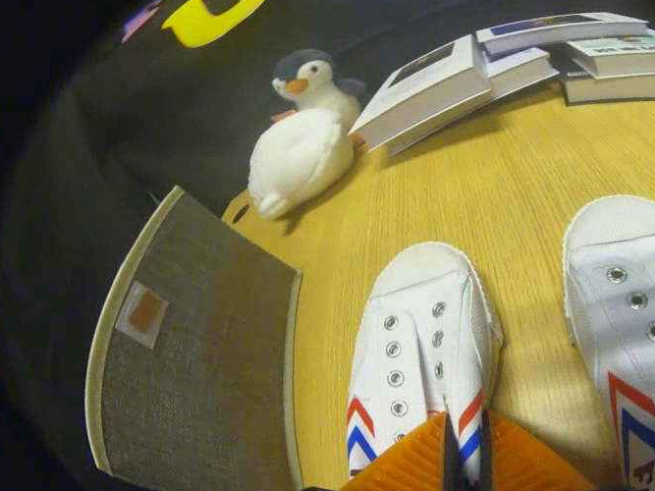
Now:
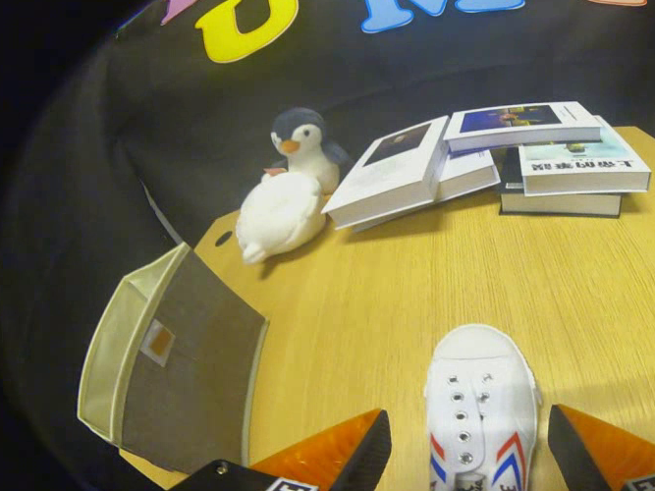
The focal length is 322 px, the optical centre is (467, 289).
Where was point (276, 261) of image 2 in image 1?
[302, 211]
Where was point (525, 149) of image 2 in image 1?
[576, 42]
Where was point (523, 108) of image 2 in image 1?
[553, 18]
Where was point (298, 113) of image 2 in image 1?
[299, 54]
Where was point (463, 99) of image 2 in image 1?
[481, 23]
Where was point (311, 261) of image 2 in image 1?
[345, 197]
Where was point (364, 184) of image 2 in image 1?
[397, 93]
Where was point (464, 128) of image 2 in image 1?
[498, 34]
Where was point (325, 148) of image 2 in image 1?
[339, 83]
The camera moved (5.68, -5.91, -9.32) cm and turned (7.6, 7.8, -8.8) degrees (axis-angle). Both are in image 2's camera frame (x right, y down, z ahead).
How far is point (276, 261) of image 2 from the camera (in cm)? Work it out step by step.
Same point in image 1: (302, 211)
Lens distortion: too large to triangulate
Depth ≈ 47.5 cm
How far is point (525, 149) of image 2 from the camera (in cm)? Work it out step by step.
Same point in image 1: (576, 42)
Lens distortion: too large to triangulate
Depth ≈ 42.0 cm
